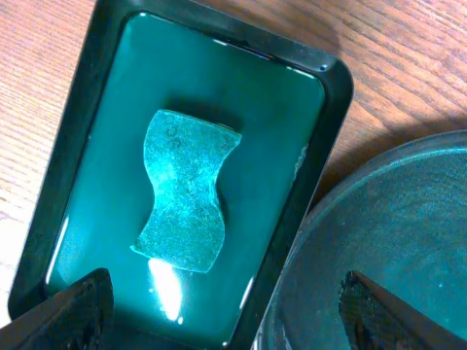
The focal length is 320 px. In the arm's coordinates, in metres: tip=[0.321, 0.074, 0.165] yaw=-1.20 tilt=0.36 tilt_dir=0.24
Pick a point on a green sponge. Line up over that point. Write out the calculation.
Green sponge: pixel (191, 144)
Where the gripper would land: (216, 201)
Offset right in the image ≈ -0.018 m
Offset up in the image ≈ 0.044 m
Image right, in the arm's axes = (cos(yaw), sin(yaw)) = (cos(-1.20), sin(-1.20)) = (0.362, -0.932)
Image up, in the arm's axes = (-sin(yaw), cos(yaw)) = (0.932, 0.362)
Move = offset right × image right + offset up × image up = -0.018 × (0.362, -0.932) + 0.044 × (0.932, 0.362) = (0.034, 0.033) m
Goal = tip + move = (0.321, 0.074) + (0.034, 0.033) = (0.355, 0.107) m
Distance to move = √(0.034² + 0.033²) = 0.047 m
Lined up to begin with (within 0.02 m)? 0.047 ≥ 0.02, so no
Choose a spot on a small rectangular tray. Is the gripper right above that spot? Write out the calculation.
Small rectangular tray: pixel (109, 30)
Where the gripper would land: (216, 201)
Offset right in the image ≈ -0.081 m
Offset up in the image ≈ 0.129 m
Image right, in the arm's axes = (cos(yaw), sin(yaw)) = (cos(-1.20), sin(-1.20)) = (0.362, -0.932)
Image up, in the arm's axes = (-sin(yaw), cos(yaw)) = (0.932, 0.362)
Move = offset right × image right + offset up × image up = -0.081 × (0.362, -0.932) + 0.129 × (0.932, 0.362) = (0.091, 0.122) m
Goal = tip + move = (0.321, 0.074) + (0.091, 0.122) = (0.412, 0.196) m
Distance to move = √(0.091² + 0.122²) = 0.152 m
Lined up (within 0.02 m)? 0.152 ≥ 0.02, so no
